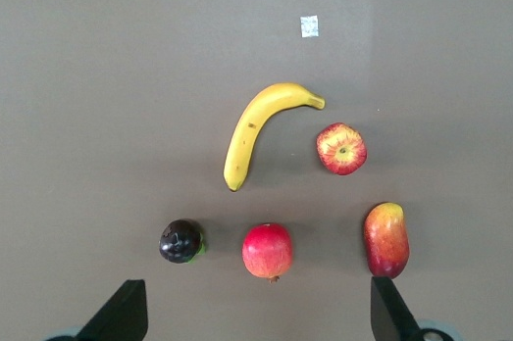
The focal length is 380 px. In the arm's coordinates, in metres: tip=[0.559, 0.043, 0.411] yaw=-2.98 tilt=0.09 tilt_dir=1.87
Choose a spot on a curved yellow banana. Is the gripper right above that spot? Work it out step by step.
Curved yellow banana: pixel (257, 128)
Spot straight below the gripper: (275, 135)
Offset right in the image ≈ -0.025 m
Offset up in the image ≈ 0.015 m
Image right, in the arm's axes = (cos(yaw), sin(yaw)) = (cos(-2.98), sin(-2.98)) = (-0.987, -0.161)
Image up, in the arm's axes = (-sin(yaw), cos(yaw)) = (0.161, -0.987)
Move = offset right × image right + offset up × image up = -0.025 × (-0.987, -0.161) + 0.015 × (0.161, -0.987) = (0.027, -0.011) m
New position = tip + move = (0.559, 0.043) + (0.027, -0.011) = (0.586, 0.032) m
Distance to move = √(0.027² + (-0.011)²) = 0.029 m
Lined up (within 0.02 m)? 0.029 ≥ 0.02, so no
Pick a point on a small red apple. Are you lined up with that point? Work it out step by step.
Small red apple: pixel (342, 147)
Spot straight below the gripper: (275, 135)
Offset right in the image ≈ 0.093 m
Offset up in the image ≈ -0.010 m
Image right, in the arm's axes = (cos(yaw), sin(yaw)) = (cos(-2.98), sin(-2.98)) = (-0.987, -0.161)
Image up, in the arm's axes = (-sin(yaw), cos(yaw)) = (0.161, -0.987)
Move = offset right × image right + offset up × image up = 0.093 × (-0.987, -0.161) + (-0.010) × (0.161, -0.987) = (-0.093, -0.005) m
New position = tip + move = (0.559, 0.043) + (-0.093, -0.005) = (0.466, 0.038) m
Distance to move = √((-0.093)² + (-0.005)²) = 0.093 m
Lined up (within 0.02 m)? 0.093 ≥ 0.02, so no
